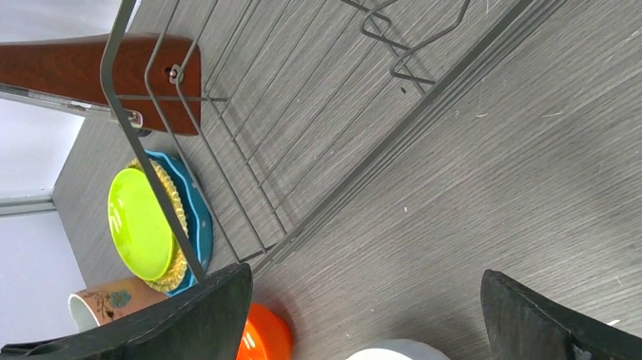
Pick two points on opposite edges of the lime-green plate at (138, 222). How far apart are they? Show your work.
True size ≈ 14.7 cm
Opposite edges: (114, 178), (161, 275)
Size in pixels = √((161 − 114)² + (275 − 178)²) = 108 px
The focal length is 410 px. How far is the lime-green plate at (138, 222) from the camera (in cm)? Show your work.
Distance = focal length × true size ÷ size in pixels = 410 × 14.7 ÷ 108 = 55.8 cm
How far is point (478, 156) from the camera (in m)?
0.298
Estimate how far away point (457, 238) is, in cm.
31.8
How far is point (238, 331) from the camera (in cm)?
13.8
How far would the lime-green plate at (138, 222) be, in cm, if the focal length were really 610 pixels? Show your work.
Distance = focal length × true size ÷ size in pixels = 610 × 14.7 ÷ 108 = 83.0 cm
